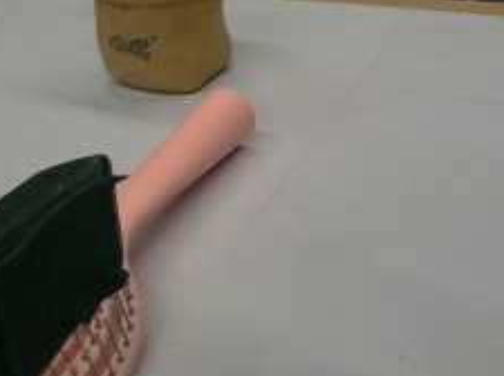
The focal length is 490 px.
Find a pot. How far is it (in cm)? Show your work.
Location: (160, 16)
Endpoints: (98, 28), (222, 11)
Size in the image = √((222 - 98)² + (28 - 11)²) = 125 px
Physical size ≈ 7.7 cm
Depth = focal length × physical size / size in the image = 490 × 7.7 / 125 = 30.2 cm
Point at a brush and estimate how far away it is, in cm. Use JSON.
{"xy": [169, 193], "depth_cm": 20.5}
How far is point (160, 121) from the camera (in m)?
0.283
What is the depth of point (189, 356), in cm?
15.7
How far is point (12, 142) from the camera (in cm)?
27.3
